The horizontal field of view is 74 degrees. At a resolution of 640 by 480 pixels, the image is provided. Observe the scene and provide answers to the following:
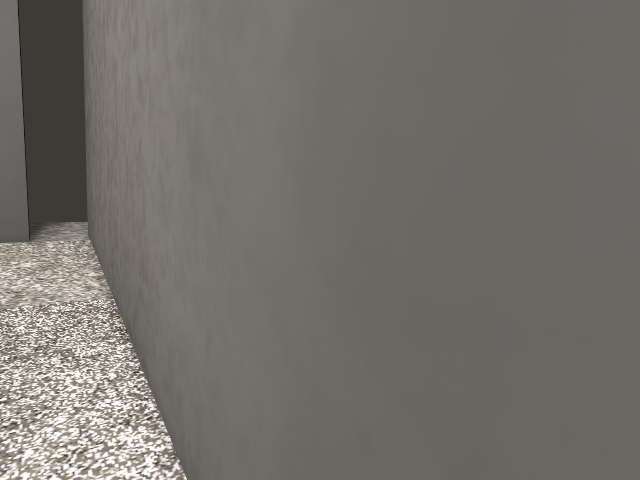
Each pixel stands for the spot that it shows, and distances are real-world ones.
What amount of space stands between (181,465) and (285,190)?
0.541 meters

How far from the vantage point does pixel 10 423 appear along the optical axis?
732 mm

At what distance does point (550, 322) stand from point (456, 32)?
13.2 centimetres

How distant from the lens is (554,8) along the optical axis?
0.512 feet

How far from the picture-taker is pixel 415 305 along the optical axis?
0.727ft

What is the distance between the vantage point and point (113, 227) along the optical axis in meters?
1.299

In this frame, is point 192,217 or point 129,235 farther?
point 129,235

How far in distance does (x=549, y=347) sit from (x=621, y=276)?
38 millimetres

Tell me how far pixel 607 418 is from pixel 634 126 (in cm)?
9.7

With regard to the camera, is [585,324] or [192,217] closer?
[585,324]

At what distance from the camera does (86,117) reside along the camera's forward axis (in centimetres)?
206.0

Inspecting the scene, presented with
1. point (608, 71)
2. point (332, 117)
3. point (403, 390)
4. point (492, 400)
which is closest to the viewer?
point (608, 71)

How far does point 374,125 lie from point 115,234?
1.202 metres

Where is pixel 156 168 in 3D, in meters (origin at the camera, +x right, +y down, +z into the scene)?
(-0.286, -0.125, 0.748)

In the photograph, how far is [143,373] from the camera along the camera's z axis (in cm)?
92.6

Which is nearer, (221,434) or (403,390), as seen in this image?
(403,390)

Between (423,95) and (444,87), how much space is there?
0.044 ft

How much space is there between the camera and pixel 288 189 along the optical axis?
33.5 cm

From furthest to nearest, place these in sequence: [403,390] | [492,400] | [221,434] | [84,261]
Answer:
[84,261], [221,434], [403,390], [492,400]

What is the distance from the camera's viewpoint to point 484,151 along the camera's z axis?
7.22 inches

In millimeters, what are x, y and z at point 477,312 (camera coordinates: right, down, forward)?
(70, 32, 189)

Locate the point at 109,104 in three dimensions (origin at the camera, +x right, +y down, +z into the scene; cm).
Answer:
(-63.1, -40.6, 128.2)

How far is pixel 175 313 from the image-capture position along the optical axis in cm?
66.5
